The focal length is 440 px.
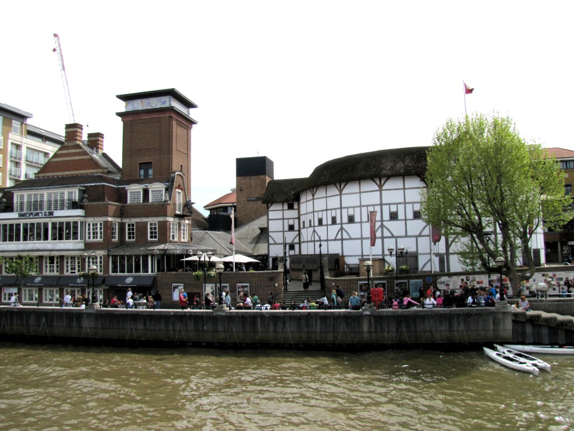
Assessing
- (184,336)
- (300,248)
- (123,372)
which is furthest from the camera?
(300,248)

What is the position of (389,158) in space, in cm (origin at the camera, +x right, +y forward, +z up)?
(829, 3588, 459)

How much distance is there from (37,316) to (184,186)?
59.3 feet

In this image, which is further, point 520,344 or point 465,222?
point 465,222

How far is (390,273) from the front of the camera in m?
30.3

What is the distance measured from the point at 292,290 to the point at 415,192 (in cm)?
1260

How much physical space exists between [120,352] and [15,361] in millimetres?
4975

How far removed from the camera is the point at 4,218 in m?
39.9

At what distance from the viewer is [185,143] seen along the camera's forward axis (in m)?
45.6

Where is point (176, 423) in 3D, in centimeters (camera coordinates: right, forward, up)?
(-344, 1390, -649)

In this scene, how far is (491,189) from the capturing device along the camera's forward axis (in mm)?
25453

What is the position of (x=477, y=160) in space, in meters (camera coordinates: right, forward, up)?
(11.07, 25.89, 3.18)

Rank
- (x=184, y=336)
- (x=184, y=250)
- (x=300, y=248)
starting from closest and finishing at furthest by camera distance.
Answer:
(x=184, y=336) → (x=184, y=250) → (x=300, y=248)

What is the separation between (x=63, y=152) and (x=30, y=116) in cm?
2696

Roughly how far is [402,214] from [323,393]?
21.7 meters

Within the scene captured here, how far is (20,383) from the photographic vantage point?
727 inches

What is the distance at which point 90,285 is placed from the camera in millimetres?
35438

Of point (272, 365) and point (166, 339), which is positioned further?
point (166, 339)

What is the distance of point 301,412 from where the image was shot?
570 inches

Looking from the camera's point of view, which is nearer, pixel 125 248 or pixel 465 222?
pixel 465 222

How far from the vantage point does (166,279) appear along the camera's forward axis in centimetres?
3372

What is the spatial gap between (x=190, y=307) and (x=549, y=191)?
2243cm

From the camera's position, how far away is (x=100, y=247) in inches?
1459
